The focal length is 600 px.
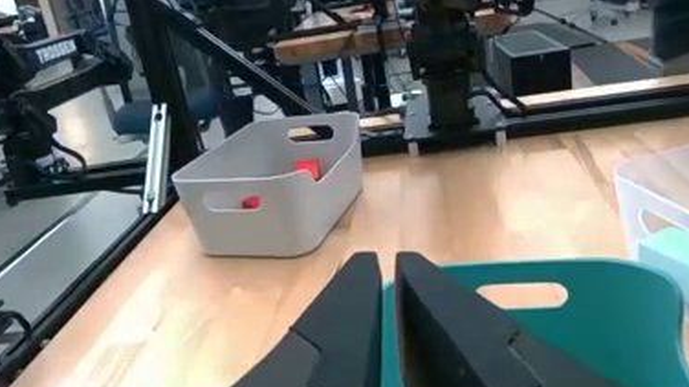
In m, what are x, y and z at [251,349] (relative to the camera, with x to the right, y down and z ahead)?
(-0.065, 0.108, 0.410)

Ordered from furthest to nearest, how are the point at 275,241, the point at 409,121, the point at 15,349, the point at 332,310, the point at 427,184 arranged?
the point at 409,121 > the point at 427,184 > the point at 275,241 > the point at 15,349 > the point at 332,310

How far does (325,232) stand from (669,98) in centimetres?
48.1

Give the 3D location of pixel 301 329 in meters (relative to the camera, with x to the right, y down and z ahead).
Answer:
(-0.005, 0.016, 0.071)

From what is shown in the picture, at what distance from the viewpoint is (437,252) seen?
0.499 metres

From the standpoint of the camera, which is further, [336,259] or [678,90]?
[678,90]

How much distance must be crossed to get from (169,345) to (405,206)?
27.3 cm

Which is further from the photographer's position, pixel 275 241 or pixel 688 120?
pixel 688 120

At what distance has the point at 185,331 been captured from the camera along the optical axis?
1.456 feet

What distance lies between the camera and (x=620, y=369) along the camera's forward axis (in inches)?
11.69

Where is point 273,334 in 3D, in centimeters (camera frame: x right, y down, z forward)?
(-5.1, 10.0, 42.2)

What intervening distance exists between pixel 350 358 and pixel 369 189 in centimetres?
59.4

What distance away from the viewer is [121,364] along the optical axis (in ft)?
1.366

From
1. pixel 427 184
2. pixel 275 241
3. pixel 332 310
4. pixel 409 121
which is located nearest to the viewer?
pixel 332 310

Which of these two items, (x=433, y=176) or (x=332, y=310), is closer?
(x=332, y=310)

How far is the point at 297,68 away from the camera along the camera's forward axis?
2.074 metres

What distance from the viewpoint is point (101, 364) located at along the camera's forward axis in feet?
1.380

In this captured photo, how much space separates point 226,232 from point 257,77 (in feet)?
0.851

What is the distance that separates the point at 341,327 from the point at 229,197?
0.476m

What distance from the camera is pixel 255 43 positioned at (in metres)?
2.104

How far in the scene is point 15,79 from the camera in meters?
0.733

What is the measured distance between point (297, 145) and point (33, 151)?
405 mm

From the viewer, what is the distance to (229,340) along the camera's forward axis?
0.424 meters
